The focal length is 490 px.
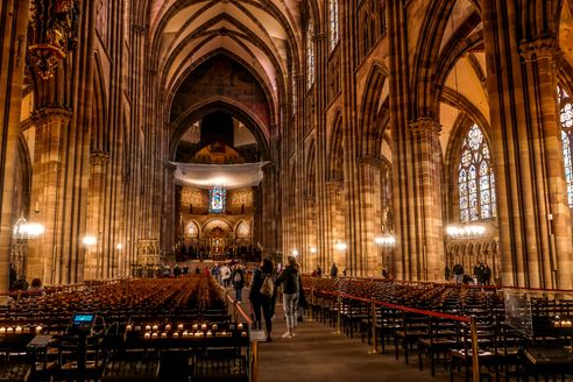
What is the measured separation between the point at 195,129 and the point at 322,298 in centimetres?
4936

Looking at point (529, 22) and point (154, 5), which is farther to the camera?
point (154, 5)

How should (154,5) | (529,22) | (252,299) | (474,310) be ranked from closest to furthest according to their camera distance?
(474,310)
(252,299)
(529,22)
(154,5)

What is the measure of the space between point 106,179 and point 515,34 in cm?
1726

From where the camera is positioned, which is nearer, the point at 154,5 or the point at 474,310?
the point at 474,310

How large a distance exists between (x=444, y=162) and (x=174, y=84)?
27360mm

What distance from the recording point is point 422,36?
17973mm

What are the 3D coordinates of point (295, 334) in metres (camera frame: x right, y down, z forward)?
(0.18, 2.99, 10.27)

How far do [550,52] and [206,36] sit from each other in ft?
125

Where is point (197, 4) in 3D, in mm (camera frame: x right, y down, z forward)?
(-7303, -15291, 40401)

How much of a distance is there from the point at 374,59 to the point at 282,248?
27.0 meters

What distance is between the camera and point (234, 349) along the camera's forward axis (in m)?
5.27

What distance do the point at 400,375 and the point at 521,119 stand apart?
824 centimetres

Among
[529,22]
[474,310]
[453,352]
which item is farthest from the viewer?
[529,22]

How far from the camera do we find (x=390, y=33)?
19865 mm

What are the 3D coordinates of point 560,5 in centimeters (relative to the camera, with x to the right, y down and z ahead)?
(666, -451, 1230)

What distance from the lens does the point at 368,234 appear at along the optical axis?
24594mm

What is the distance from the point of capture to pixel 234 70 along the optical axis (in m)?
52.1

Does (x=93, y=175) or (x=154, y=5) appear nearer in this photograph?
(x=93, y=175)

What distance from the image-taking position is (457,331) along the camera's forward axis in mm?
6458

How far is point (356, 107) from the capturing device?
2515cm

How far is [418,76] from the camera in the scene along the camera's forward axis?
60.6 feet

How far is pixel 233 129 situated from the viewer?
202 ft
